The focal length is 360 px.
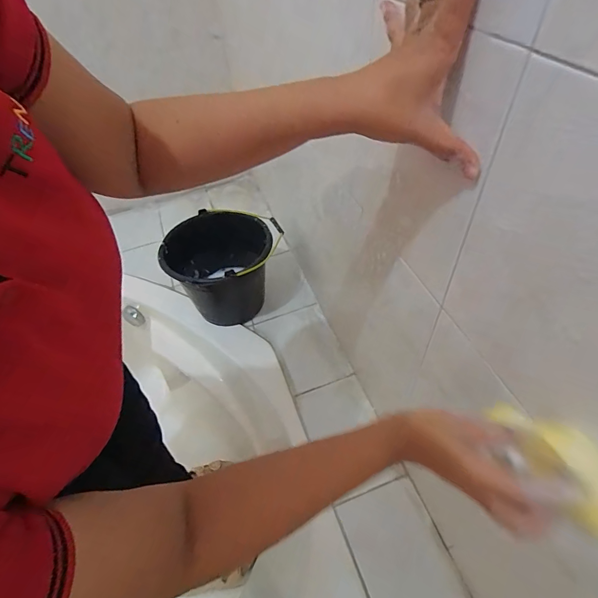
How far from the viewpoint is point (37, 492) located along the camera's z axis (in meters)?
0.196

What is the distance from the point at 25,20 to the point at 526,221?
0.360m

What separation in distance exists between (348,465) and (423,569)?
0.474 m

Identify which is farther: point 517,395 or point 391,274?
point 391,274

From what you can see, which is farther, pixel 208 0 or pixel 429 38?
pixel 208 0

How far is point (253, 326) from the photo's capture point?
1006mm

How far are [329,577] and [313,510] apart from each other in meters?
0.469

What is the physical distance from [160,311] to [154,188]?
0.729m

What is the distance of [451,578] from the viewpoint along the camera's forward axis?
2.054 ft

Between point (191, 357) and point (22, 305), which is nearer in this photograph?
point (22, 305)

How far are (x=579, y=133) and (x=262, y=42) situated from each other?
1158 millimetres

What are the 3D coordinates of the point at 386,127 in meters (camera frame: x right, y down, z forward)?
(0.069, -0.135, 0.282)

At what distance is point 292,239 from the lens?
1222 mm

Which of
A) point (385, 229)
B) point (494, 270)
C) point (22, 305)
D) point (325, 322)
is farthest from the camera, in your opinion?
point (325, 322)

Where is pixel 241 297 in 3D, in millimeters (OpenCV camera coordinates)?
(-161, -3, 1016)

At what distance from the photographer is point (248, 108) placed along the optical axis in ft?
1.046

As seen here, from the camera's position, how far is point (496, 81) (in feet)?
0.803

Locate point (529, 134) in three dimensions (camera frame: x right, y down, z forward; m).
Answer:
(0.150, -0.107, 0.234)

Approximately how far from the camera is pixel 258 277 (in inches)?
39.92

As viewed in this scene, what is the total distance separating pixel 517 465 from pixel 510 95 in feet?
0.941

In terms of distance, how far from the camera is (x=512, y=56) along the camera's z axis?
22.8 cm

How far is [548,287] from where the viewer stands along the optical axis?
0.836 ft

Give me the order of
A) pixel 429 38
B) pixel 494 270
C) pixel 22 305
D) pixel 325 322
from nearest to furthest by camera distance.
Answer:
1. pixel 22 305
2. pixel 429 38
3. pixel 494 270
4. pixel 325 322
